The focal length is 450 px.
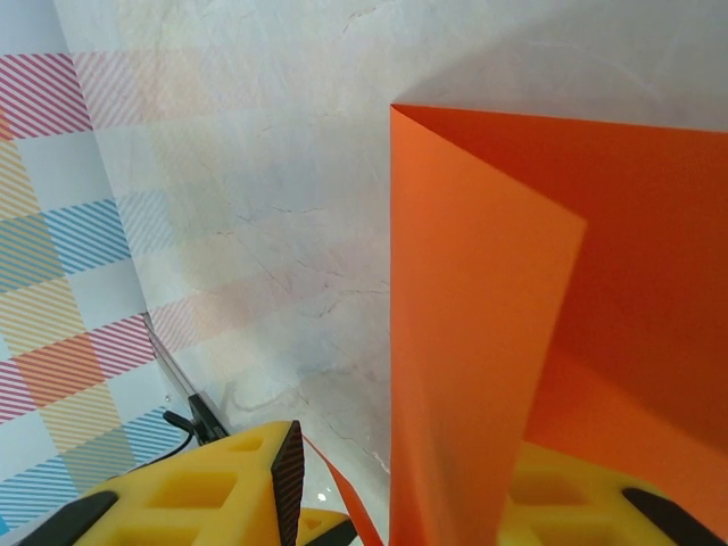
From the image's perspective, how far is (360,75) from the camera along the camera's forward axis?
13.0 cm

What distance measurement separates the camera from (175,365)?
561mm

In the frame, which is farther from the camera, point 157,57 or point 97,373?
point 97,373

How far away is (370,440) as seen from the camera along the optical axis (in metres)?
0.200

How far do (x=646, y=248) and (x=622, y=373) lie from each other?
2.8 cm

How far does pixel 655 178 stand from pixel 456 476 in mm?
61

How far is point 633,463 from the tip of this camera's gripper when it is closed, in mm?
59

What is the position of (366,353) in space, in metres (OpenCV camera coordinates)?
(0.003, 0.031, 0.177)

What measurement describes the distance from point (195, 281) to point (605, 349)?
31.9 cm

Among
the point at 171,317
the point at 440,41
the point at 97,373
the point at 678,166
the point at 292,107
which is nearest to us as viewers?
the point at 678,166

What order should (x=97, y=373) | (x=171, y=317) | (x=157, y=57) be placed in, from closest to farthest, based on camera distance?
1. (x=157, y=57)
2. (x=171, y=317)
3. (x=97, y=373)

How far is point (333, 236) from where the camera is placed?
6.66 inches

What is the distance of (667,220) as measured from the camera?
0.256 ft

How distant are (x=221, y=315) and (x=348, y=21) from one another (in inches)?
9.59

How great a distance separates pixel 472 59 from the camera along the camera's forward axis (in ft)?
0.325

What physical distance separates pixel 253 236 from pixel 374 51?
13.1 cm

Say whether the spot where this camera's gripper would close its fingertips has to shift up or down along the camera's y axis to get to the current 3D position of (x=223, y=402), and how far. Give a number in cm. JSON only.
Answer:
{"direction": "down", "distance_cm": 8.2}

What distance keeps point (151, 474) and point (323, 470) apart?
208 millimetres

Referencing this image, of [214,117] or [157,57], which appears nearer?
[214,117]

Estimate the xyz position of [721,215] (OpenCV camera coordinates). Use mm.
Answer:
(59, -10, 72)

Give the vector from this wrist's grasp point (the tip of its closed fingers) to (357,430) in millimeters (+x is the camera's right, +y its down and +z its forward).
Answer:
(-2, 37, 113)

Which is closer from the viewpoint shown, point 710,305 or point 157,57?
point 710,305

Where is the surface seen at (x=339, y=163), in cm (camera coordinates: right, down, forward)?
(-0.6, -3.8, 15.2)

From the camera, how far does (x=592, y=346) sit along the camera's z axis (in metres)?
0.096

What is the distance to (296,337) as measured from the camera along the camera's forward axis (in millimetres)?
228

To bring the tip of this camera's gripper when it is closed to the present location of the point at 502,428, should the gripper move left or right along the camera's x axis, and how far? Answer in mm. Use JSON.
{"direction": "right", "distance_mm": 21}

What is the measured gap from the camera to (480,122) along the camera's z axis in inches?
4.02
